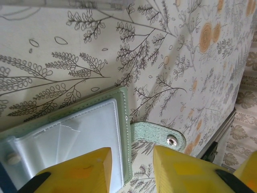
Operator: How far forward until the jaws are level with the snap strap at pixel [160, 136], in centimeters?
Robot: about 4.3 centimeters
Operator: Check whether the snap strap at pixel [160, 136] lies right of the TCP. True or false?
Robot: true
